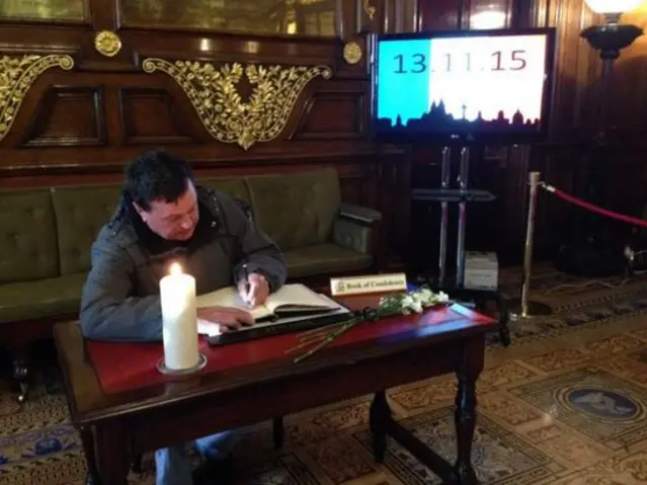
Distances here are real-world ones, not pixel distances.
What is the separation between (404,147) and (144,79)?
166cm

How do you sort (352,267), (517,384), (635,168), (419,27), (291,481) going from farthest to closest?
(635,168) > (419,27) > (352,267) > (517,384) > (291,481)

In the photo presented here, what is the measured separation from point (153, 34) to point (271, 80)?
69 cm

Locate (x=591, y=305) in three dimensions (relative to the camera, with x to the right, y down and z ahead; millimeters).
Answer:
(1635, 383, 3805)

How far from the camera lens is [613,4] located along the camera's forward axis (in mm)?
3924

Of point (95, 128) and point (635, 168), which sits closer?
point (95, 128)

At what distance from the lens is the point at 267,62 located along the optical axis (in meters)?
3.52

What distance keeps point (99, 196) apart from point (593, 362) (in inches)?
98.6

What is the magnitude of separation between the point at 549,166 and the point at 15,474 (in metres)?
3.93

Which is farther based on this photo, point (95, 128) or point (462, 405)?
point (95, 128)

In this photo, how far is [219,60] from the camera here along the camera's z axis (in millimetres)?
3385

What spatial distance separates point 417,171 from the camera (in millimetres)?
4347

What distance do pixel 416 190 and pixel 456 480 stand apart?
1.92 meters

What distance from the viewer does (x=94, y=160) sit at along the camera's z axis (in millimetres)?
3188

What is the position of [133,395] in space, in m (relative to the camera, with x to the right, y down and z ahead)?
(-0.39, 0.32, 1.29)

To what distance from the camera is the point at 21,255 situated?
2860 mm

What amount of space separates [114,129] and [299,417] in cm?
179

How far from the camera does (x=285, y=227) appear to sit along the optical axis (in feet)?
11.4

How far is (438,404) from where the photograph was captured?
2.53m

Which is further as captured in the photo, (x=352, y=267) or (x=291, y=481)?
(x=352, y=267)

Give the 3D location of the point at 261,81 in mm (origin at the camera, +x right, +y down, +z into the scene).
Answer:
(-349, -910, 3530)

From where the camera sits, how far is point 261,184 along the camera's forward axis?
3469mm

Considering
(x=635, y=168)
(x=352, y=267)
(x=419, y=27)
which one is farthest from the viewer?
(x=635, y=168)
